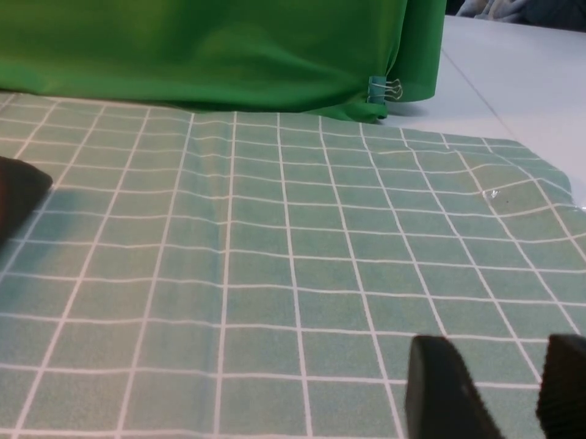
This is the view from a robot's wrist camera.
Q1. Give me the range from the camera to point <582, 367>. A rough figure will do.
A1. approx. 9 cm

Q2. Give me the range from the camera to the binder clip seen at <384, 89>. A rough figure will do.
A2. approx. 67 cm

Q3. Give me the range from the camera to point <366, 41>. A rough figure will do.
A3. approx. 64 cm

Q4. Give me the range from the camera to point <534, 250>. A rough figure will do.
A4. approx. 48 cm

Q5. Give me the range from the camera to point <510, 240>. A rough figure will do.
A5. approx. 49 cm

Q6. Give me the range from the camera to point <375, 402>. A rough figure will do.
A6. approx. 32 cm

